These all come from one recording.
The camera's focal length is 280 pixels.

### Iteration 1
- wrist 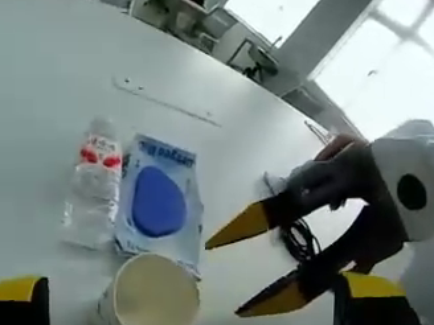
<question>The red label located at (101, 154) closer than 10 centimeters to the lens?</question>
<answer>no</answer>
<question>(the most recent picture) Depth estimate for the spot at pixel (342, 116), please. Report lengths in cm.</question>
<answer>Close to 260.0 centimeters.</answer>
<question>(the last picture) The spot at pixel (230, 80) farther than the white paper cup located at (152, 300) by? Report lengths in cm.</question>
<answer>I'd say 92.5 centimeters.</answer>

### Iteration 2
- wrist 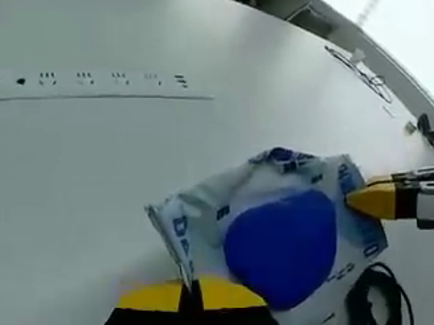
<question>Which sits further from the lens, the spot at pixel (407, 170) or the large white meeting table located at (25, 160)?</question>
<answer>The spot at pixel (407, 170) is deeper.</answer>
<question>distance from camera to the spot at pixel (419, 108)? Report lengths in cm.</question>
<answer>169.5 centimeters, roughly.</answer>
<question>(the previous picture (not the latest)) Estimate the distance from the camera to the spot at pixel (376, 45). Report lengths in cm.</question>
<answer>The camera is 240.6 centimeters from the spot at pixel (376, 45).</answer>
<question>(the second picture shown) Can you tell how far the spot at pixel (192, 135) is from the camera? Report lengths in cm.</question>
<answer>Roughly 28.7 centimeters from the viewpoint.</answer>
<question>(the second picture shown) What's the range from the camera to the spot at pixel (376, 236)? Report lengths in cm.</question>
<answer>Roughly 21.7 centimeters.</answer>
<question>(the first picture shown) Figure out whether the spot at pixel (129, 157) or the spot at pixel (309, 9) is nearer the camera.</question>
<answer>Going with the spot at pixel (129, 157).</answer>
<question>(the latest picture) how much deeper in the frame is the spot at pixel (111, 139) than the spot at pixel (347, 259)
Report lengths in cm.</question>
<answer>The spot at pixel (111, 139) is farther by 3.4 centimeters.</answer>
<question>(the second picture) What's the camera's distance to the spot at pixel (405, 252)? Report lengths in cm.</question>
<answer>Looks like 34.7 centimeters.</answer>
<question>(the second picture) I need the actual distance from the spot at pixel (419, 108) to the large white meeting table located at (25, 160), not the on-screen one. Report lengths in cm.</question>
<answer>Around 232.8 centimeters.</answer>
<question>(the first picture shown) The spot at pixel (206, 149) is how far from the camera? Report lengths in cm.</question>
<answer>Depth: 55.6 centimeters.</answer>
